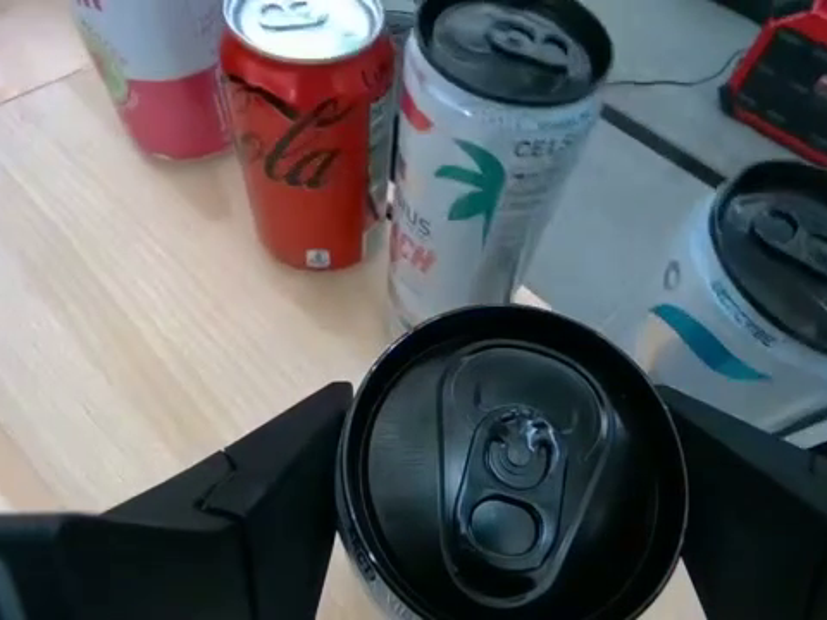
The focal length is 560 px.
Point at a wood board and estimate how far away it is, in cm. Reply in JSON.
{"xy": [45, 259], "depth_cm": 27.0}
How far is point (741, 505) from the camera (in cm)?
7.5
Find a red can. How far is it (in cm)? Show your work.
Pixel: (304, 138)
Edges: (233, 135), (385, 135)
Span in pixels = 385 − 233 = 152 px
Real span ≈ 5.9 cm
Distance = focal length × real span / span in pixels = 560 × 5.9 / 152 = 21.7 cm
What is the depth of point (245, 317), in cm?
26.7
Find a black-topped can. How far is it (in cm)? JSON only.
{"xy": [510, 448], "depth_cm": 8.5}
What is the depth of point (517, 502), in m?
0.082
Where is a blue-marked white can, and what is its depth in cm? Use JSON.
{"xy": [795, 293], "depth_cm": 12.2}
